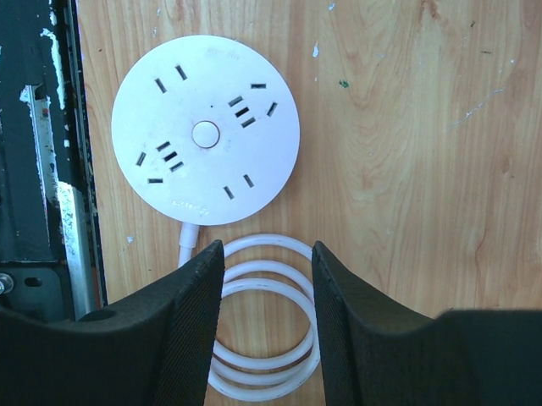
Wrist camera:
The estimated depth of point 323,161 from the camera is 22.6 centimeters.
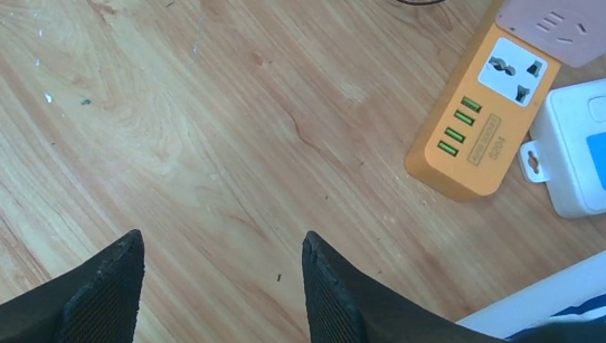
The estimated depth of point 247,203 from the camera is 30.4 centimeters.
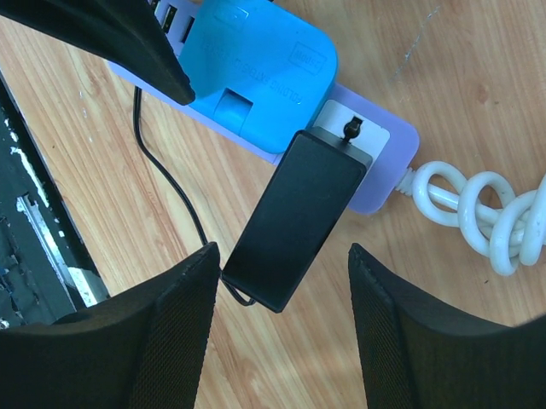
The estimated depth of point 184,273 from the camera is 10.8 centimeters.
